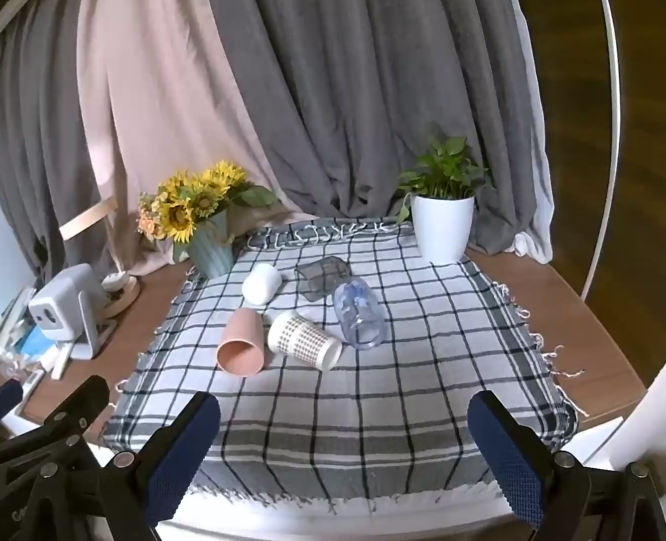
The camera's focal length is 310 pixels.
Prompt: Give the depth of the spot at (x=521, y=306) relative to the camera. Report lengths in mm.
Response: 498 mm.

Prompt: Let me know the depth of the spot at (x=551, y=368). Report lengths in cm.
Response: 36.2 cm.

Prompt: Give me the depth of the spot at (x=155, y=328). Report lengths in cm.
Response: 60.1 cm.

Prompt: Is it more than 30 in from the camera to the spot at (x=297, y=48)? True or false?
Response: False.

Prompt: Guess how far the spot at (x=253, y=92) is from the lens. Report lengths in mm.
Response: 662 mm.

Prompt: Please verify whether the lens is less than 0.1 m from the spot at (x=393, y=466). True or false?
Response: False.

